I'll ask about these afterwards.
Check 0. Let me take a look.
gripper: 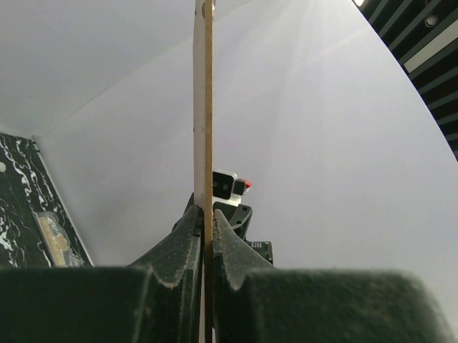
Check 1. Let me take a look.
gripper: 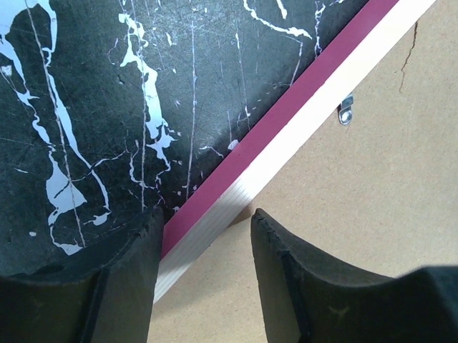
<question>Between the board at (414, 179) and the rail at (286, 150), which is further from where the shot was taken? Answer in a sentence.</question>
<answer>Between the rail at (286, 150) and the board at (414, 179), the more distant from the lens is the board.</answer>
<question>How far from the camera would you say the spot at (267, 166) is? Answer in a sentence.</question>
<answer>The estimated depth of the spot at (267, 166) from the camera is 14.0 centimetres.</answer>
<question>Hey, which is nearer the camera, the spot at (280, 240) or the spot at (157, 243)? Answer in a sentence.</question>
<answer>Of the spot at (280, 240) and the spot at (157, 243), nearest the camera position is the spot at (280, 240).</answer>
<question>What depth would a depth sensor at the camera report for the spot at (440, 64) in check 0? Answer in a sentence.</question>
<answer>The z-distance from the camera to the spot at (440, 64) in check 0 is 270.4 centimetres.</answer>
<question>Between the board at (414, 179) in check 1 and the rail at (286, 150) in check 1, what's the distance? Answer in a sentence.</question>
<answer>The estimated distance from the rail at (286, 150) in check 1 to the board at (414, 179) in check 1 is 10.6 centimetres.</answer>
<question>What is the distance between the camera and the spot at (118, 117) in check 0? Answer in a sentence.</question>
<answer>The depth of the spot at (118, 117) in check 0 is 89.8 centimetres.</answer>
